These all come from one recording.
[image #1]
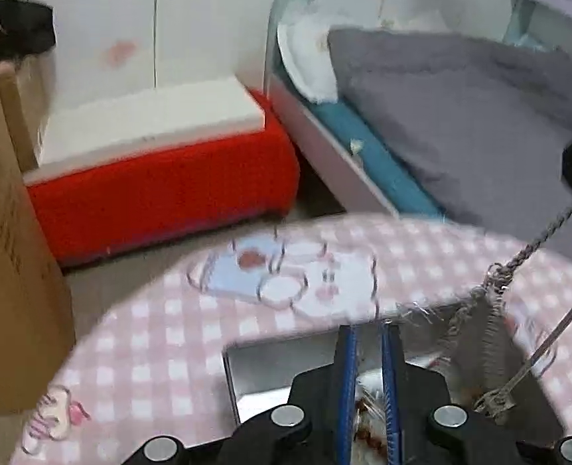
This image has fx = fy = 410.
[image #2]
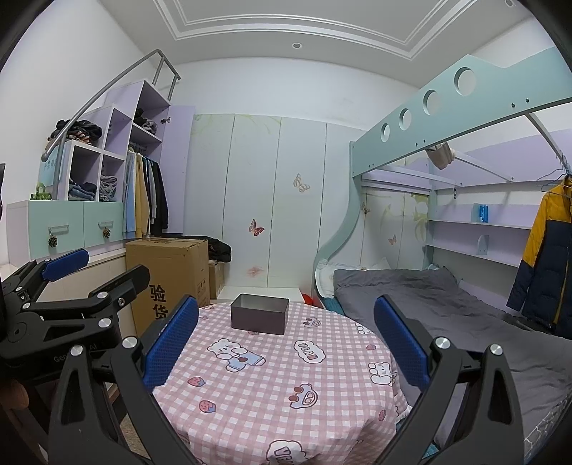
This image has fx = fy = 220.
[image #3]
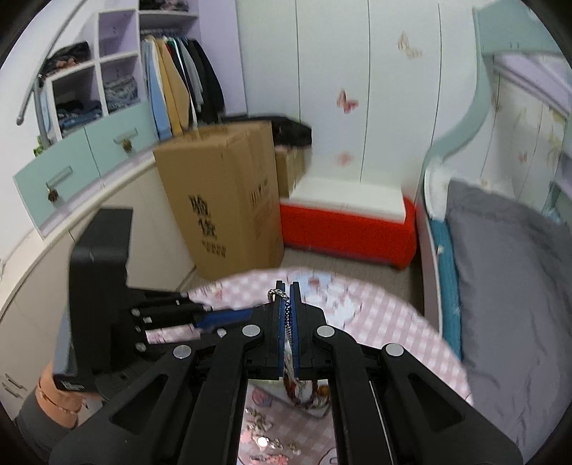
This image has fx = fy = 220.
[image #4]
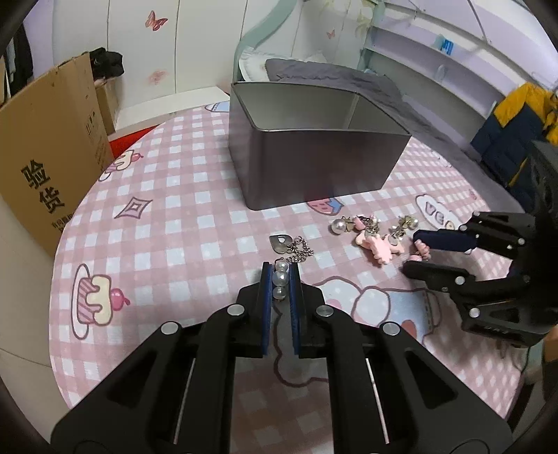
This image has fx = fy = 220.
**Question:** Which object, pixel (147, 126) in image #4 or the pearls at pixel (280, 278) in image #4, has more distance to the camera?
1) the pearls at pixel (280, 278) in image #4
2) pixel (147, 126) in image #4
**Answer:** 2

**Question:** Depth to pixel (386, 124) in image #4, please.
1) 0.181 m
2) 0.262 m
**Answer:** 1

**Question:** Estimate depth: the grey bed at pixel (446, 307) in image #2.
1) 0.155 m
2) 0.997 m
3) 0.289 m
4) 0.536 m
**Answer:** 2

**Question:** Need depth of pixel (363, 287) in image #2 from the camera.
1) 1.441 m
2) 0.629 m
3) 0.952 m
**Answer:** 1

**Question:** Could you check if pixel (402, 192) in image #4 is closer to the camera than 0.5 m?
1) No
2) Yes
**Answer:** 2

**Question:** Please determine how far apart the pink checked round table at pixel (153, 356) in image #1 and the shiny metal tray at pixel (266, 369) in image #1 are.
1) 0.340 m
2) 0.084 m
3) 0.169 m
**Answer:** 2

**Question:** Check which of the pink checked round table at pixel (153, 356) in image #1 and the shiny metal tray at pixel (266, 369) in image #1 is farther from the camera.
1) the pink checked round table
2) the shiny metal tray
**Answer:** 1

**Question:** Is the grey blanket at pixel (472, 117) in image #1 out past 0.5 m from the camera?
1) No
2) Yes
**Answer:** 2

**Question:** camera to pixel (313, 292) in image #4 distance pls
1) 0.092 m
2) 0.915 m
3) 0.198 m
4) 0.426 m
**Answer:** 1

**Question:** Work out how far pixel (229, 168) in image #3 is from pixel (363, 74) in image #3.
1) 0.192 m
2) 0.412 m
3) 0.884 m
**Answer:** 3

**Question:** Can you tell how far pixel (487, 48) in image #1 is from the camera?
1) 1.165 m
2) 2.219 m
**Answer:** 1

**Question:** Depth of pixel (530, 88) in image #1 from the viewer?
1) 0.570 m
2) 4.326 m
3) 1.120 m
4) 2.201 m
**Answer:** 3

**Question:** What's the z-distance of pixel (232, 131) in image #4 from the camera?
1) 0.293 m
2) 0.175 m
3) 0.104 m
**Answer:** 2

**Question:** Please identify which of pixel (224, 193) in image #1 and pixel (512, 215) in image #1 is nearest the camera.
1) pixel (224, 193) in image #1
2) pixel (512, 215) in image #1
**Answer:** 2

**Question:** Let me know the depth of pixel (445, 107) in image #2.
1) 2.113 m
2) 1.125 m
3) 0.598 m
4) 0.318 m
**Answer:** 3

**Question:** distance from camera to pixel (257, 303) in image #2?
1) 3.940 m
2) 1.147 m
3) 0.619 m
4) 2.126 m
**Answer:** 3

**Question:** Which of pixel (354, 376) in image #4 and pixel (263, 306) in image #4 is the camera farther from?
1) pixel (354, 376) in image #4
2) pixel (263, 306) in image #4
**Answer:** 2

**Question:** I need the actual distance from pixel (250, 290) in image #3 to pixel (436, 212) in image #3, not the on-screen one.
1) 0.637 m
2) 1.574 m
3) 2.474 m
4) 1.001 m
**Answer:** 4

